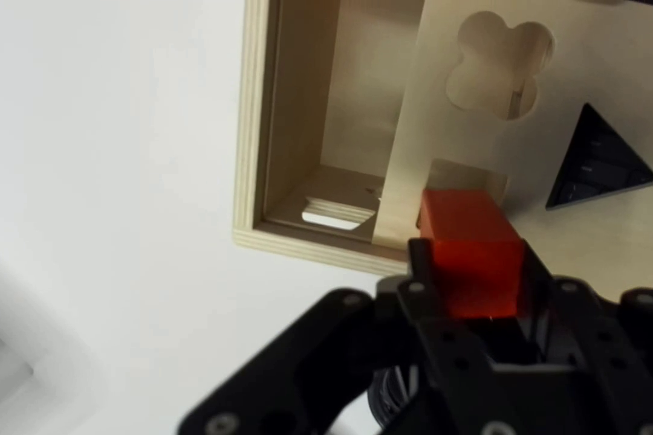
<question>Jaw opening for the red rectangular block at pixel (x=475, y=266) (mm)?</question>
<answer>31mm</answer>
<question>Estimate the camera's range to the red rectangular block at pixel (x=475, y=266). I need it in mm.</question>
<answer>150mm</answer>
